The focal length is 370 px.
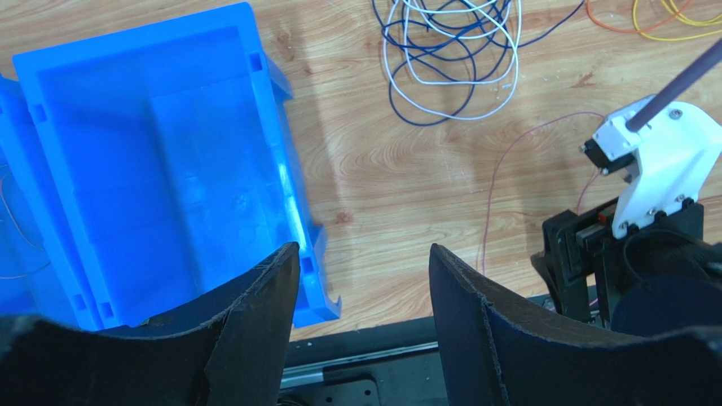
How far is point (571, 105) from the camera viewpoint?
1.139ft

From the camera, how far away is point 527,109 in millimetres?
347

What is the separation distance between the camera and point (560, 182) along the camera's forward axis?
357 millimetres

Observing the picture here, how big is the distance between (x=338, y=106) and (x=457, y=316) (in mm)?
275

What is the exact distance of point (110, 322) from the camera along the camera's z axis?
0.248m

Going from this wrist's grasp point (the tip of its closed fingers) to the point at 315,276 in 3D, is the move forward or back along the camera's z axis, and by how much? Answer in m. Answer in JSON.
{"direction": "forward", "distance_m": 0.099}

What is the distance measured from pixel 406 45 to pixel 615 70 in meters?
0.201

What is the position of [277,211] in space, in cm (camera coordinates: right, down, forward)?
(-8.5, 0.4, 35.2)

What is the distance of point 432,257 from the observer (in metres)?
0.140

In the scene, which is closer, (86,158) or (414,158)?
(86,158)

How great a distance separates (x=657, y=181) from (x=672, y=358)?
21.4 centimetres

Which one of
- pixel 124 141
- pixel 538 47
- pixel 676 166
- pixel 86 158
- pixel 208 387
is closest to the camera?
pixel 208 387

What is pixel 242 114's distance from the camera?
0.339m

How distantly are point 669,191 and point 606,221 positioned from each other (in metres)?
0.037

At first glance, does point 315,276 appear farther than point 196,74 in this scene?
No

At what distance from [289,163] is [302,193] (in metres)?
0.095

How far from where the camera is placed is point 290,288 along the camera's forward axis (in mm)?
127

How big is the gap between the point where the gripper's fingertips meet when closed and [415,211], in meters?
0.215

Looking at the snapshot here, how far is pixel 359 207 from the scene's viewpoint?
35.6cm

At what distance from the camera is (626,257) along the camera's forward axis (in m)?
0.222

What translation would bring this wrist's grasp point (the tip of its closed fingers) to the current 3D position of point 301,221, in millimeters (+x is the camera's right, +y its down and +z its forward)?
(-42, -9, 93)

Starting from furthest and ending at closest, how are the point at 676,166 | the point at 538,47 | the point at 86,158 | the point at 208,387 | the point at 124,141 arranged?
the point at 538,47
the point at 124,141
the point at 86,158
the point at 676,166
the point at 208,387

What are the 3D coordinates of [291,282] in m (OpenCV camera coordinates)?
(-0.026, 0.027, 0.129)

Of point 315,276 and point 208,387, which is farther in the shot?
point 315,276

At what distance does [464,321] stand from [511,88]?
306 millimetres

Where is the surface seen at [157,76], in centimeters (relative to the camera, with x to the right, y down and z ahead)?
(-16.3, -10.2, 28.3)

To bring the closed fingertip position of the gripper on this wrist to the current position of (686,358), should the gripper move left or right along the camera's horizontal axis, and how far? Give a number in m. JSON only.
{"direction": "right", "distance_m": 0.031}
